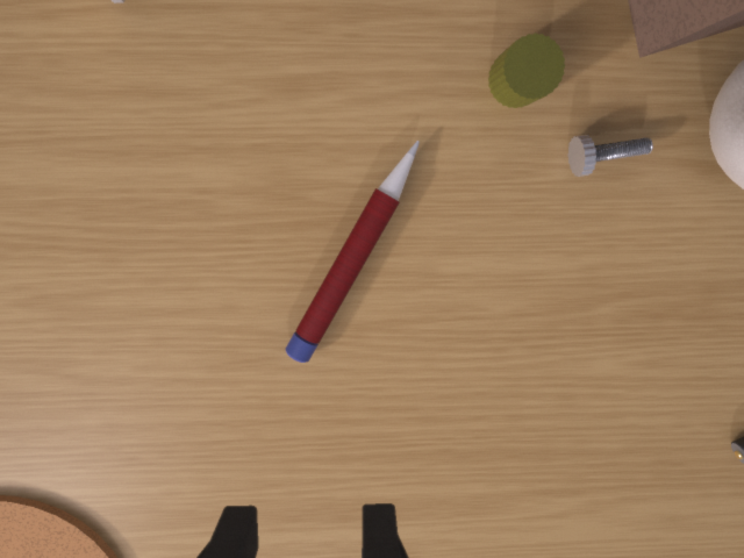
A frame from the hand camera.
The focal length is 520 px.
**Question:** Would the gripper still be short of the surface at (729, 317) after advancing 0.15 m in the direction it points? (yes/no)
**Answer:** no

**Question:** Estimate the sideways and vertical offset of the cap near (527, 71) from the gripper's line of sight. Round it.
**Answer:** right: 0.06 m, up: 0.10 m

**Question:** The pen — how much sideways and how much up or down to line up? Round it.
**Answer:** right: 0.00 m, up: 0.04 m

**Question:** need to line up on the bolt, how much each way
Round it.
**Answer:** right: 0.09 m, up: 0.07 m

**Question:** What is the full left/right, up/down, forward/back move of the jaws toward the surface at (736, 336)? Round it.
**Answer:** right: 0.16 m, up: 0.00 m, forward: 0.11 m

